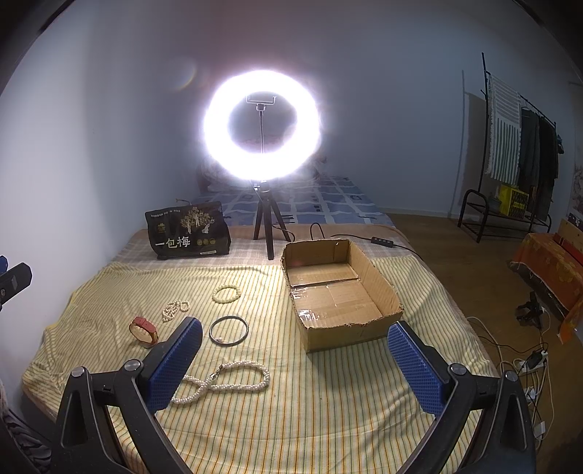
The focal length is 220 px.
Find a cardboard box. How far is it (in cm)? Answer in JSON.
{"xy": [345, 303], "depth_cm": 42.4}
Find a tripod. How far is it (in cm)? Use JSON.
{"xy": [266, 204], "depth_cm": 57.9}
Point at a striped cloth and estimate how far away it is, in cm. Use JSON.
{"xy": [337, 410], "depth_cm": 24.1}
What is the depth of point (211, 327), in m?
0.370
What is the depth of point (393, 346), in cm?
9.6
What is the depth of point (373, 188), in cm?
182.8
